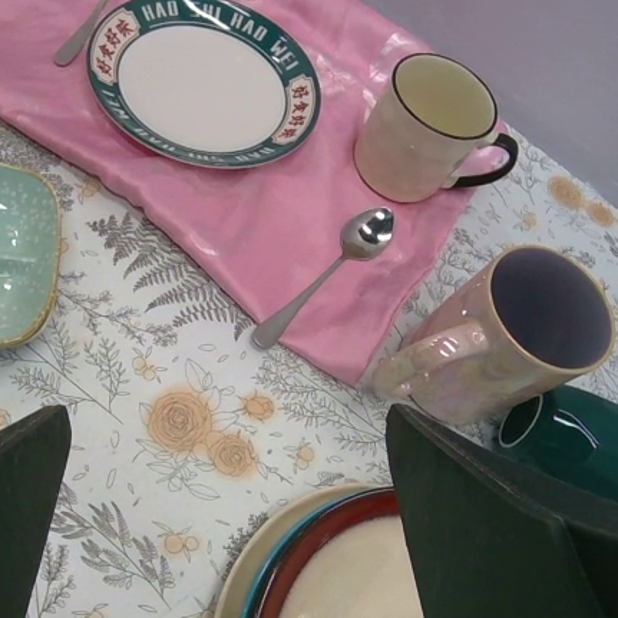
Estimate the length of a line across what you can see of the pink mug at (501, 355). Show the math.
True size: about 7.7 cm
Endpoints: (451, 297), (534, 394)
Size in the image = sqrt((534 - 451)^2 + (394 - 297)^2) = 128 px
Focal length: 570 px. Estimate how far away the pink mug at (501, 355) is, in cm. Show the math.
Distance = focal length * true size / size in the image = 570 * 7.7 / 128 = 34.3 cm
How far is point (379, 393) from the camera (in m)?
0.378
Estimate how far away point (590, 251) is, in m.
0.524
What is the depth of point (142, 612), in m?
0.324
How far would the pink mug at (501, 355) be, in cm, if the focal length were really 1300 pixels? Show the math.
Distance = focal length * true size / size in the image = 1300 * 7.7 / 128 = 78.2 cm
